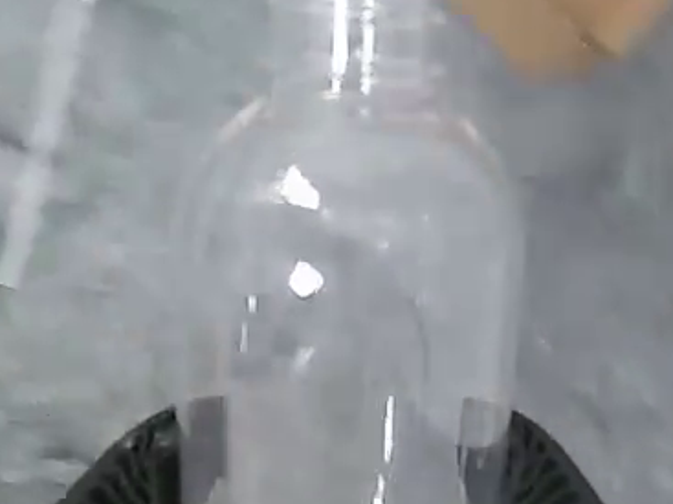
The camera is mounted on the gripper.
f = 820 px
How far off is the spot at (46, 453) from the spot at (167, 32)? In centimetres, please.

Straight line: 13.1 centimetres.

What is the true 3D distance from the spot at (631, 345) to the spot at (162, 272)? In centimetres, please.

About 15.2 centimetres apart.

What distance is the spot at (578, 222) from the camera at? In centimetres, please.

Around 26.0 centimetres.

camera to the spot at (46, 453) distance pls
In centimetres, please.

25.4 centimetres.

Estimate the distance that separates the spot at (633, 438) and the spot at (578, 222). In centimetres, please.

roughly 7.7 centimetres

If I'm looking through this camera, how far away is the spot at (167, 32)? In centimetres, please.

The spot at (167, 32) sits about 24.3 centimetres away.

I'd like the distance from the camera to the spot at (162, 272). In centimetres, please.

About 25.0 centimetres.

